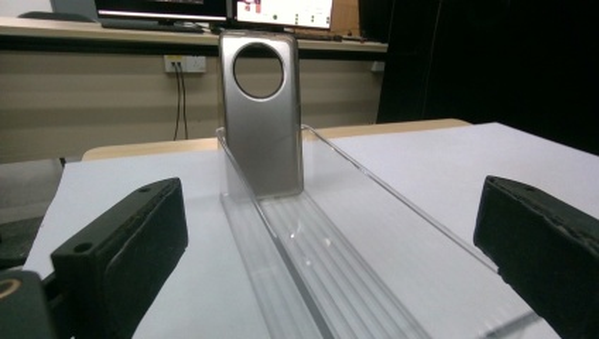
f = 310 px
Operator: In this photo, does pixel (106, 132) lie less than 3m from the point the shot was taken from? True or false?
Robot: True
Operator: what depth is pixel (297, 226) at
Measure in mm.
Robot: 289mm
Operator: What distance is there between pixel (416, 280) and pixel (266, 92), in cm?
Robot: 156.5cm
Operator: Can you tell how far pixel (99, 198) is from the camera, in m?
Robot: 0.312m
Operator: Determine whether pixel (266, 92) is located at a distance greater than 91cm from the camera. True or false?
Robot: True
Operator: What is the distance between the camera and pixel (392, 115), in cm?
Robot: 164.1cm
